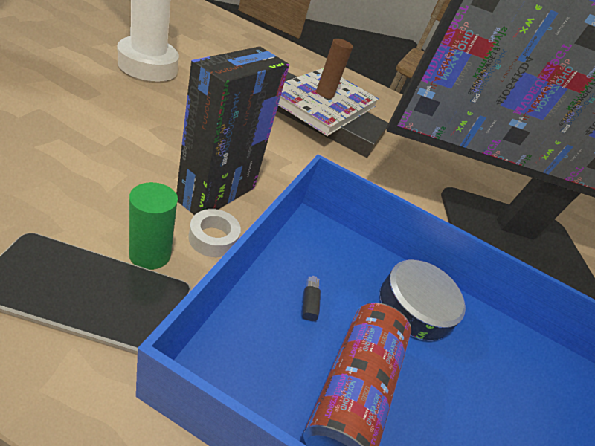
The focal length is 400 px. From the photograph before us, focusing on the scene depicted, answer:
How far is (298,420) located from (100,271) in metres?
0.213

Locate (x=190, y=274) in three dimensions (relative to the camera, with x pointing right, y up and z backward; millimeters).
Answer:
(-104, -51, -392)

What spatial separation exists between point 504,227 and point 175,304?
479 millimetres

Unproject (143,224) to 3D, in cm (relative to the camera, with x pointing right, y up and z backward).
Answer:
(-13.1, -0.2, -34.1)

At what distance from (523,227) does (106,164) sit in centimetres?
57.0

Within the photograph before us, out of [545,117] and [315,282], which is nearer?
[315,282]

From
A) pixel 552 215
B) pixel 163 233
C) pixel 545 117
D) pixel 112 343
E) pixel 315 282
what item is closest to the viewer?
pixel 112 343

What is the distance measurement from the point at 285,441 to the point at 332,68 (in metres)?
0.539

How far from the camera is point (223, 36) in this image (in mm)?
829

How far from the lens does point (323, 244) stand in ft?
1.550

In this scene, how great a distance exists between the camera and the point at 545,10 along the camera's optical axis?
1.277 feet

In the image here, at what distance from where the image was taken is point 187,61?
0.706 meters

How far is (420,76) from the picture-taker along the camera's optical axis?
1.452ft

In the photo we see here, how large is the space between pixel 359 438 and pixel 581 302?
31.1 centimetres

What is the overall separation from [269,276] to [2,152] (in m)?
0.319

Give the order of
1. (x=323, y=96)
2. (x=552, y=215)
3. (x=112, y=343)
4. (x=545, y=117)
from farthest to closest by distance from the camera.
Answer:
(x=323, y=96) > (x=552, y=215) > (x=545, y=117) > (x=112, y=343)

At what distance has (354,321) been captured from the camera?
36.4cm

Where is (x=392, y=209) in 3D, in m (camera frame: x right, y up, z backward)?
(0.110, 0.016, -0.464)

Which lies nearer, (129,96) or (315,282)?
(315,282)

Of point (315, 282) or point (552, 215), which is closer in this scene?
point (315, 282)

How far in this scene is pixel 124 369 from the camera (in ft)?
1.024

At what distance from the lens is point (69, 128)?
1.612ft

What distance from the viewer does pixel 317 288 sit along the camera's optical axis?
15.87 inches
